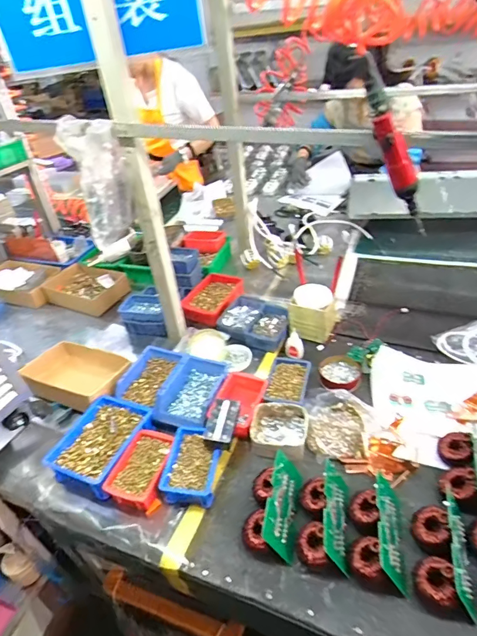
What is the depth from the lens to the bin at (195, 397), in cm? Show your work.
Edges: (205, 359), (173, 427)
Real size parallel to the image plane ≈ 18.0 cm
Apparent size = √((205 − 173)² + (427 − 359)²) = 75 px
Focal length ≈ 400 px
Distance = focal length × real size ÷ apparent size = 400 × 18.0 ÷ 75 = 96.0 cm
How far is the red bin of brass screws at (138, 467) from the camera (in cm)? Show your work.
Edges: (153, 430), (128, 508)
Real size parallel to the image plane ≈ 17.1 cm
Apparent size = √((153 − 128)² + (508 − 430)²) = 82 px
Distance = focal length × real size ÷ apparent size = 400 × 17.1 ÷ 82 = 83.4 cm
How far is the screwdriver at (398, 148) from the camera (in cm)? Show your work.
Edges: (366, 85), (424, 231)
Real size parallel to the image plane ≈ 25.4 cm
Apparent size = √((424 − 366)² + (231 − 85)²) = 157 px
Distance = focal length × real size ÷ apparent size = 400 × 25.4 ÷ 157 = 64.7 cm
